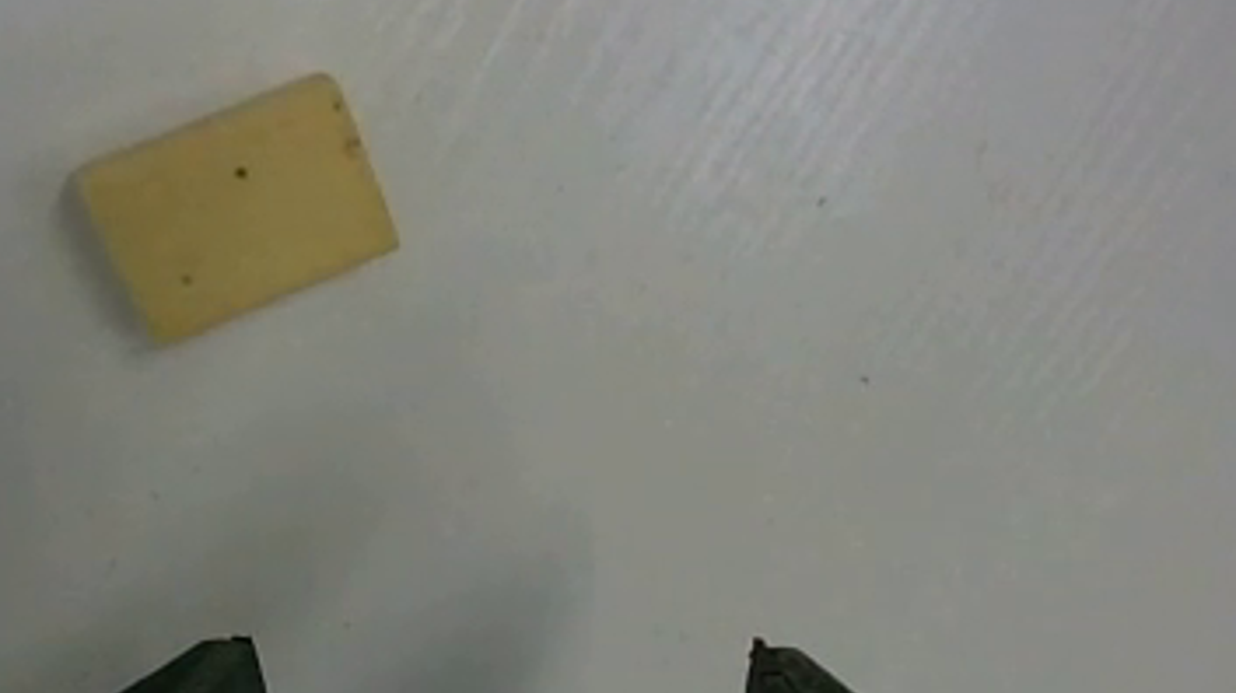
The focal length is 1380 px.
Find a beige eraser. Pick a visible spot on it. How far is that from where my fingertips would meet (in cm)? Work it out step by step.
Where the fingertips would meet: pixel (490, 676), depth ≈ 14.9 cm
Beige eraser: pixel (225, 215), depth ≈ 16.1 cm
Ahead = object depth - fingertip depth = 16.1 - 14.9 = 1.2 cm
Right of the fingertips ≈ -3.2 cm
Down from the fingertips ≈ -5.2 cm
Distance = sqrt(ahead^2 + right^2 + down^2) = sqrt(1.2^2 + (-3.2)^2 + (-5.2)^2) = 6.2 cm
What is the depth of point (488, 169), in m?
0.178
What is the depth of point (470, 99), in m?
0.174
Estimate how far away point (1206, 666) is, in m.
0.253
